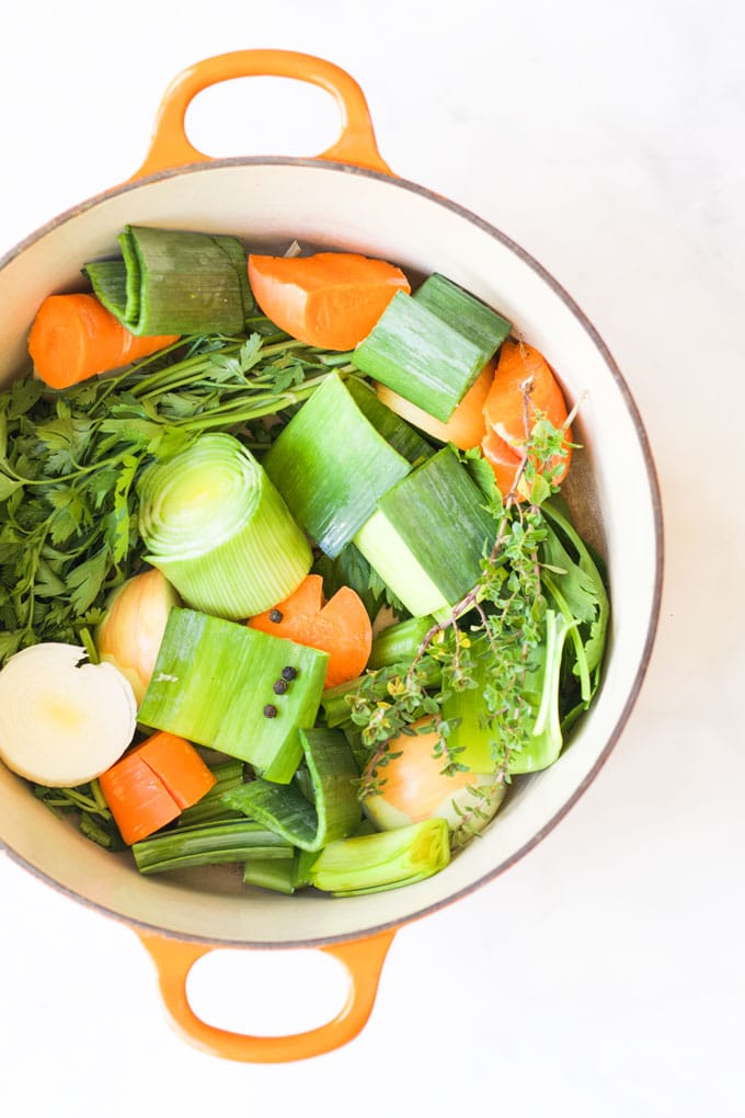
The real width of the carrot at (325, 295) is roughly 0.04 meters.
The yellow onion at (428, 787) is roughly 0.05 meters across.
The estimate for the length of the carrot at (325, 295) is 0.06 meters.
